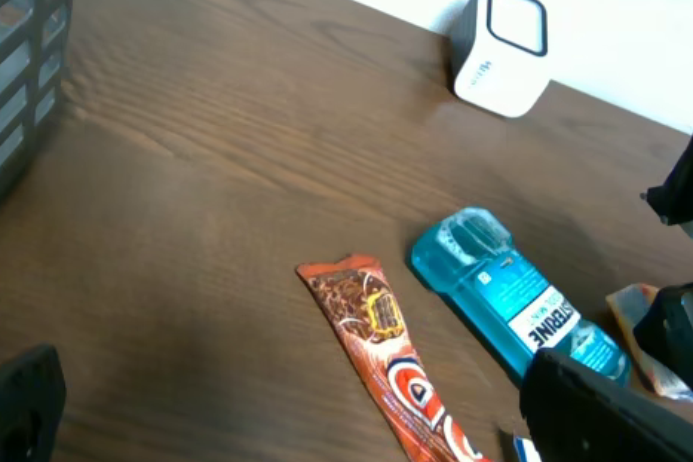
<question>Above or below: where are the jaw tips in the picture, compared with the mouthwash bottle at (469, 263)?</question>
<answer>below</answer>
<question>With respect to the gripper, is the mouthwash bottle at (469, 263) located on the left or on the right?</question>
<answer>right</answer>
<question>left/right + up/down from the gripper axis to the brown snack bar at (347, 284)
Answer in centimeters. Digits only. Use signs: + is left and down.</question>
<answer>(-3.3, 8.6)</answer>
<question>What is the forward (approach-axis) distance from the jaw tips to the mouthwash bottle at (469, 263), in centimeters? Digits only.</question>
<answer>17.5</answer>
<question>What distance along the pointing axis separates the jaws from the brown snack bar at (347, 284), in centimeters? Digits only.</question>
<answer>15.2</answer>
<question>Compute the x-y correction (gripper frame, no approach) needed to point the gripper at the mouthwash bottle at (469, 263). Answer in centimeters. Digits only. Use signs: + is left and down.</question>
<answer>(-10.9, 8.8)</answer>
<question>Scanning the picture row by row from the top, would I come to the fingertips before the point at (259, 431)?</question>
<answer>yes</answer>
